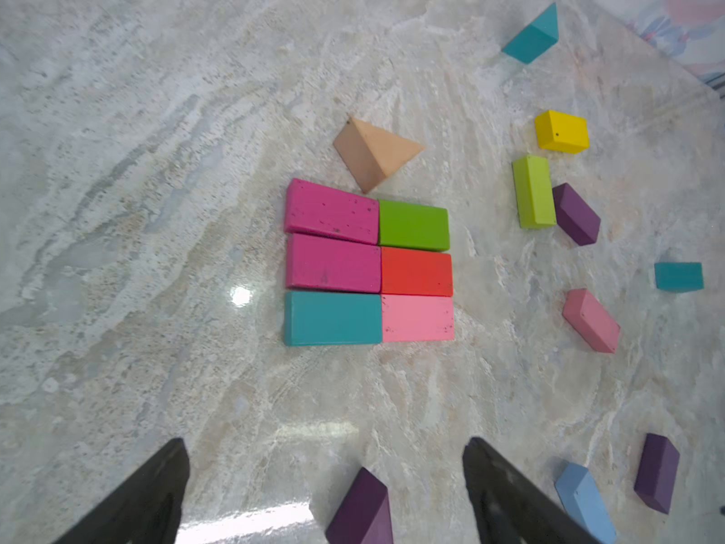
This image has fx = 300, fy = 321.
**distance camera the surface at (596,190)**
It's about 0.373 m away.

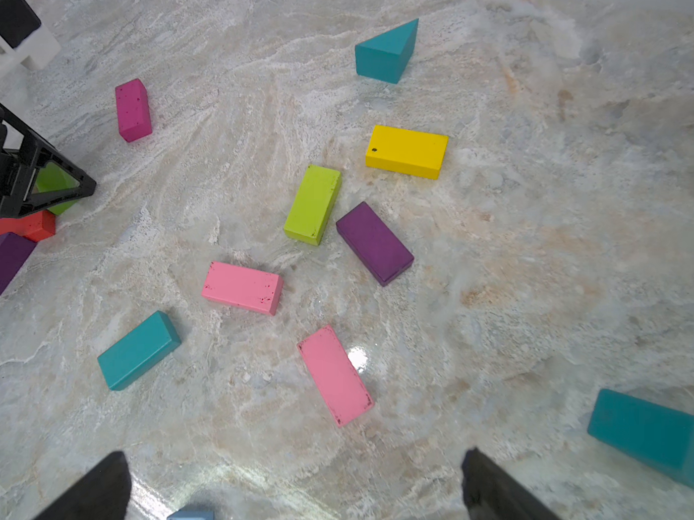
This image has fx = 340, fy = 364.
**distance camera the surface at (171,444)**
It's about 0.235 m away.

